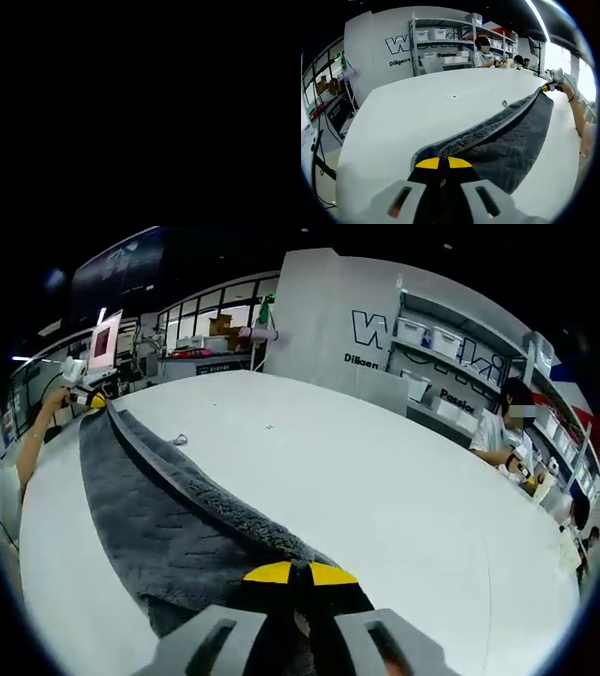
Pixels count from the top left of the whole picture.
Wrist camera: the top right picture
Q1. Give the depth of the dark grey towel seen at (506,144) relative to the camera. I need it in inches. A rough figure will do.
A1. About 7 in from the camera.

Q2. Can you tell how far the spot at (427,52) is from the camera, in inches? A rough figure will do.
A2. About 92 in.

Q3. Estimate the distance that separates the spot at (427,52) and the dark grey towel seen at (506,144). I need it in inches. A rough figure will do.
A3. Somewhere around 113 in.

